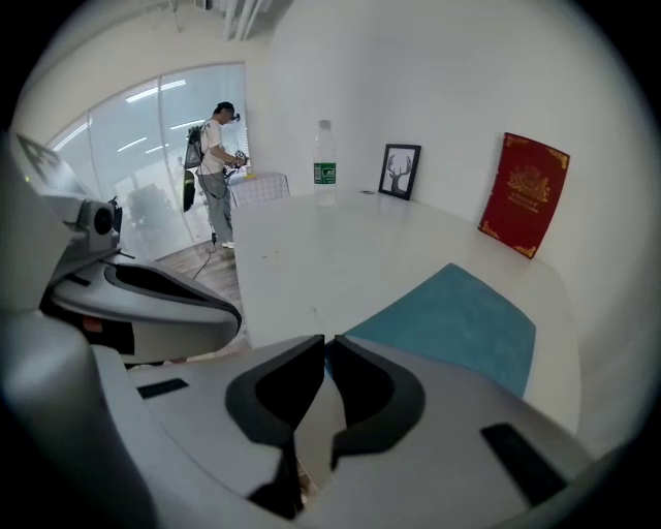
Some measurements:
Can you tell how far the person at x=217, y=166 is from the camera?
1.15 m

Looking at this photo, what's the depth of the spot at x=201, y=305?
0.08 m

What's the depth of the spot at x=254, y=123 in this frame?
1.56 m

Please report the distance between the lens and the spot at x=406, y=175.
0.49 m

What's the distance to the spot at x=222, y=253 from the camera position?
1.68 m

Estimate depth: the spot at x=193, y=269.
1.45 m

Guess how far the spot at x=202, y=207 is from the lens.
1.76 m

